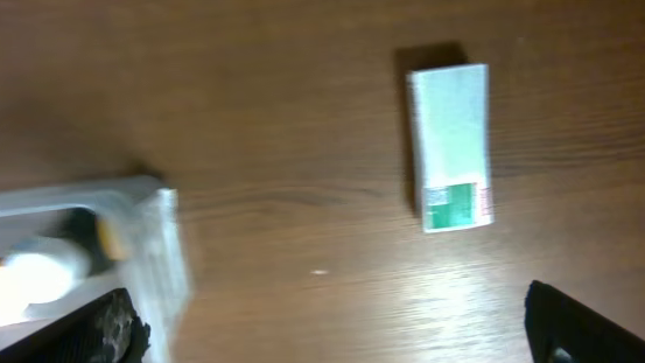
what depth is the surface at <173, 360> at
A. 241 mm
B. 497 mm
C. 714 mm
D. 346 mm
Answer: D
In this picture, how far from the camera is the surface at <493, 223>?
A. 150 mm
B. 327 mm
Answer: B
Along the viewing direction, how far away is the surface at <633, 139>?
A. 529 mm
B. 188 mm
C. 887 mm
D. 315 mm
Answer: D
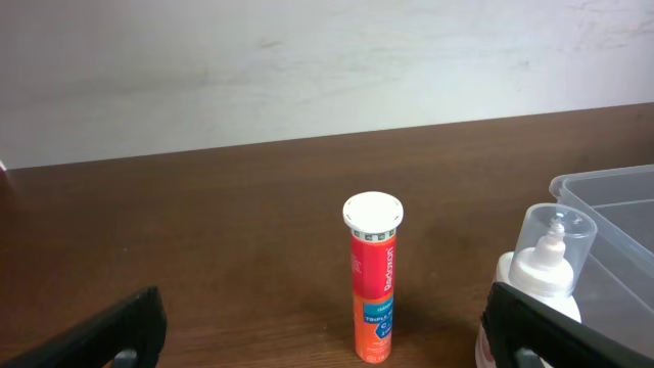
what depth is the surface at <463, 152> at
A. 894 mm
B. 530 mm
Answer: B
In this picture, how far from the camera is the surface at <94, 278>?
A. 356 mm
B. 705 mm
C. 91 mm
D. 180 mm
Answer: A
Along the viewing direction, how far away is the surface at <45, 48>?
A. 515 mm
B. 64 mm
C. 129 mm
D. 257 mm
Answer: A
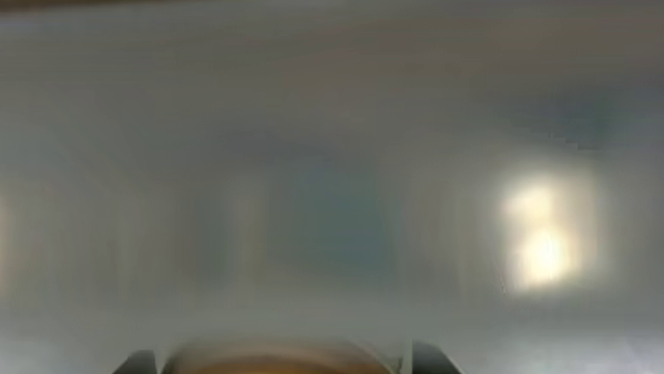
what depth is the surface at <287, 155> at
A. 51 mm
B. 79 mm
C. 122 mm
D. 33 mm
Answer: C
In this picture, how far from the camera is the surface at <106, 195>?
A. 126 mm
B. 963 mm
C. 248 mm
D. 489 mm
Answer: A
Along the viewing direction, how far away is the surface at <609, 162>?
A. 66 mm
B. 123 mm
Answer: B
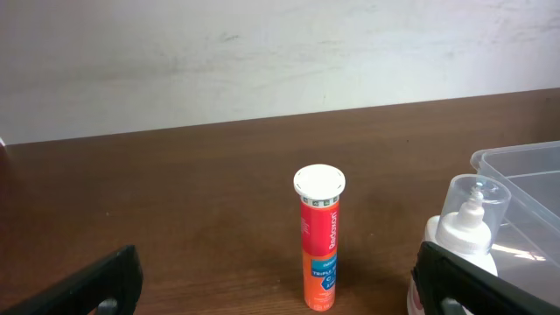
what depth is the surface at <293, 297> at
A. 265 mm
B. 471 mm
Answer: A
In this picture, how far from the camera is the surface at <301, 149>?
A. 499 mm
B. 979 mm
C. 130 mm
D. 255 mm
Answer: A
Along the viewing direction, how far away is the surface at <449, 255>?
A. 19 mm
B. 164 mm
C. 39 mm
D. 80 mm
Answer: D
